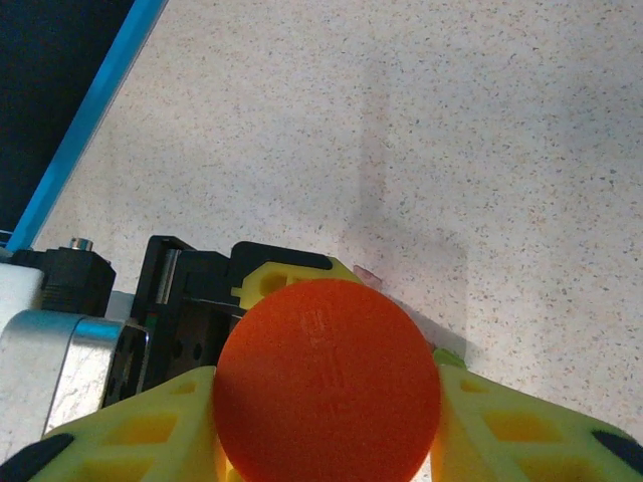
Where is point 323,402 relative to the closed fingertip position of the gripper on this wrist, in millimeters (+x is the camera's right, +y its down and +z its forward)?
(-1, -2, -13)

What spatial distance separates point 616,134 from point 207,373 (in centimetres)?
37.4

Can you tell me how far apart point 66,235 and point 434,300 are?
1.656ft

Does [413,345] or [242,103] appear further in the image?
[242,103]

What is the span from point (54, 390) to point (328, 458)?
0.06 m

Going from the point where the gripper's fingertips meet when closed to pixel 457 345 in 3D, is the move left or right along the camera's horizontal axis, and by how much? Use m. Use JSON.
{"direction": "right", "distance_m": 0.113}

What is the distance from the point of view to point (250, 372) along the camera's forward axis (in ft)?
0.27

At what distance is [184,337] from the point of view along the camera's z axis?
0.15 metres

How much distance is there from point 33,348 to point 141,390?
2.40 inches

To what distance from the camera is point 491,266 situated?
0.34 m

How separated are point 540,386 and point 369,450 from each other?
0.942ft

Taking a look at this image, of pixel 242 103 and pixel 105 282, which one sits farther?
pixel 242 103

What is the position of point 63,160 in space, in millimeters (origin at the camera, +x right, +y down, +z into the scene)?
(-400, -131, 601)

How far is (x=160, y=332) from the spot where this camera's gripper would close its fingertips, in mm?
80

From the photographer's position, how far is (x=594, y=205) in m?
0.32

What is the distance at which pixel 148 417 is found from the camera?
0.07m

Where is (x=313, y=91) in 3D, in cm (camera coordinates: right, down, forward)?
(-1.0, -17.2, 44.0)

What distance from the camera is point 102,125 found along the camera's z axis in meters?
0.57

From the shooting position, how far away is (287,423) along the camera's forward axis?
3.13 inches

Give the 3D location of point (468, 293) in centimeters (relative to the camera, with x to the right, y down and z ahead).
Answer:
(12.6, 4.2, 33.8)

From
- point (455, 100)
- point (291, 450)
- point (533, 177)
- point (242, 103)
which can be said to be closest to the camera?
point (291, 450)

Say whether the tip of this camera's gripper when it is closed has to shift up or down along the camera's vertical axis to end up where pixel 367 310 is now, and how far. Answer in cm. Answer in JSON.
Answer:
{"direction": "up", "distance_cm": 2.0}

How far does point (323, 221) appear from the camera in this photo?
1.325 ft

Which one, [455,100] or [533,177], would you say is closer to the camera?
[533,177]

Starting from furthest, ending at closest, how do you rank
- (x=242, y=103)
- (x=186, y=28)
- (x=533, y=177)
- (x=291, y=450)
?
(x=186, y=28), (x=242, y=103), (x=533, y=177), (x=291, y=450)

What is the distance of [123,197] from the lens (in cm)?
52.1

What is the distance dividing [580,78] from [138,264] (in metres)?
0.51
